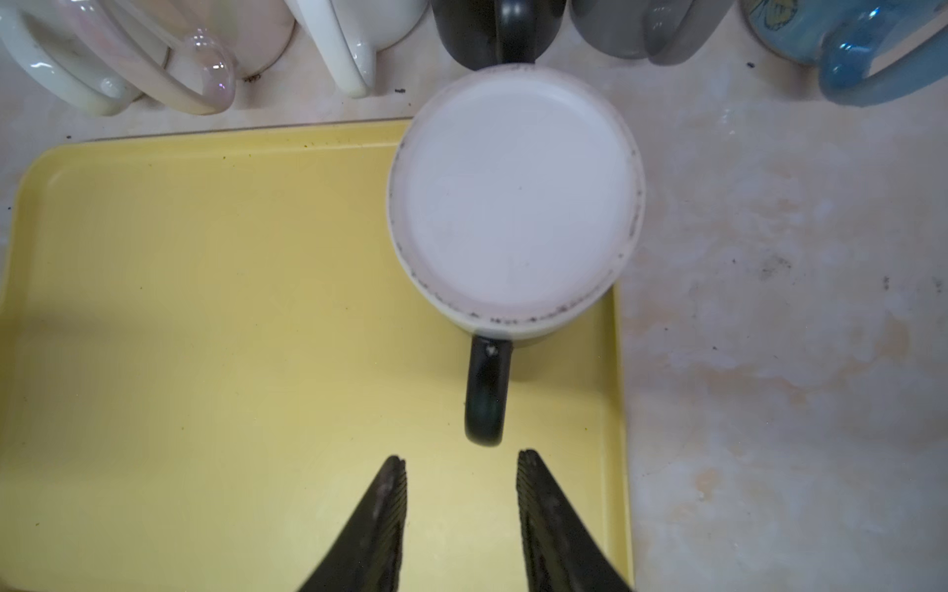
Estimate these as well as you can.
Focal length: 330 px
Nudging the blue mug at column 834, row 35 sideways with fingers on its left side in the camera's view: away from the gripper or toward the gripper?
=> away from the gripper
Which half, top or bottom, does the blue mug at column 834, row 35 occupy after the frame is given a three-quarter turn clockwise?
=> top
